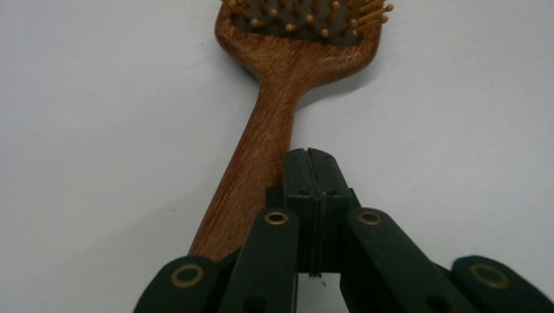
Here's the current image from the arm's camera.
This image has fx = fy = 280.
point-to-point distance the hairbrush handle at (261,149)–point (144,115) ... 0.072 m
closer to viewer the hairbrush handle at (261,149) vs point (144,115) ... the hairbrush handle at (261,149)
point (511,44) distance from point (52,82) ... 0.245 m
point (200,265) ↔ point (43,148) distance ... 0.117 m
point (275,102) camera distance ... 0.105 m
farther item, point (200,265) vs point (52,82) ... point (52,82)
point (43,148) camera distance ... 0.128 m
